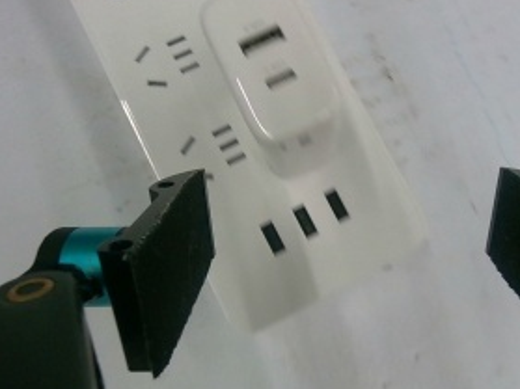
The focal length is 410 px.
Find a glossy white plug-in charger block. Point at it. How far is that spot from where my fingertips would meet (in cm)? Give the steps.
Where the fingertips would meet: at (350, 241), depth ≈ 11.2 cm
Glossy white plug-in charger block: at (241, 101), depth ≈ 16.1 cm
Ahead = object depth - fingertip depth = 16.1 - 11.2 = 4.9 cm
Right of the fingertips ≈ -3.9 cm
Down from the fingertips ≈ -5.3 cm
Distance = sqrt(ahead^2 + right^2 + down^2) = sqrt(4.9^2 + (-3.9)^2 + (-5.3)^2) = 8.2 cm
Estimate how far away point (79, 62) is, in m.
0.19
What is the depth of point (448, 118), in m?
0.20
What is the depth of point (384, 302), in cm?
18.6
